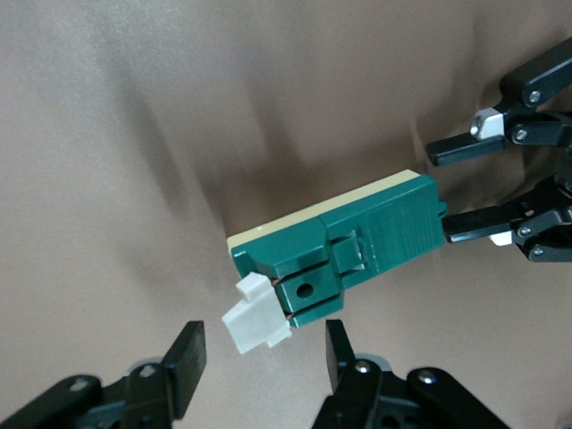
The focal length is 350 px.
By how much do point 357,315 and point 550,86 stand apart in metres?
0.173

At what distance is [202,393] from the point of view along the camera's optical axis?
0.772 ft

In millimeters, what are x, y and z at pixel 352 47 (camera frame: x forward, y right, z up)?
(182, 34, 89)

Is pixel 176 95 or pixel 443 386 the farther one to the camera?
pixel 176 95

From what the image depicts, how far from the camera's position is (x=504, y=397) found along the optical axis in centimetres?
31.2

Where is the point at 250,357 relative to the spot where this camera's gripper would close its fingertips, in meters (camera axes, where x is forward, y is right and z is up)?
(0.070, -0.015, -0.036)

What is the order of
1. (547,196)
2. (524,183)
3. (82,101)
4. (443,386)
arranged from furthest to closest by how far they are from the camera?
1. (524,183)
2. (547,196)
3. (82,101)
4. (443,386)

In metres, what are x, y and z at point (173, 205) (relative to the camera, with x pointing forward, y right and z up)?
(0.189, -0.063, 0.006)

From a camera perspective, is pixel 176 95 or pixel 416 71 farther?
pixel 416 71

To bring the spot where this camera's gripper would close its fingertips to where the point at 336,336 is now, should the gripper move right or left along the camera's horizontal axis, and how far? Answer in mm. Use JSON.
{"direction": "right", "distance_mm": 30}

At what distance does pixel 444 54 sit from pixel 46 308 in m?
0.266

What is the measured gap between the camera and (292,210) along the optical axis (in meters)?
0.205

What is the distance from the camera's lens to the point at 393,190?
0.626ft

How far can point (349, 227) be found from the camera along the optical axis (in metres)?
0.182

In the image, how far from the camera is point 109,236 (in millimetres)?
187

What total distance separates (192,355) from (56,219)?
106mm

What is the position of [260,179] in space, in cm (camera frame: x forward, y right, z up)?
(19.4, -1.6, 2.1)

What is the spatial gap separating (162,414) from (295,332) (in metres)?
0.154

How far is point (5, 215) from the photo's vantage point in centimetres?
17.3

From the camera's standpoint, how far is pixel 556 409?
0.335 meters

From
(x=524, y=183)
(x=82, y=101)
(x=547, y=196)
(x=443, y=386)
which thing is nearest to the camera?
(x=443, y=386)

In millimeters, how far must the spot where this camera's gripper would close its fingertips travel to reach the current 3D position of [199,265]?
65

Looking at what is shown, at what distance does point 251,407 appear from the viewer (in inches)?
9.81

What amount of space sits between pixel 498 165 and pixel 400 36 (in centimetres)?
10.8

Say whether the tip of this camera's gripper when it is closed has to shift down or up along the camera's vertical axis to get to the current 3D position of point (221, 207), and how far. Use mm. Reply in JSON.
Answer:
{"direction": "up", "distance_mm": 64}

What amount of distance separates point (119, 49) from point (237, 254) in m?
0.113

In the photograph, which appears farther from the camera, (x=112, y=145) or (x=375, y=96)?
(x=375, y=96)
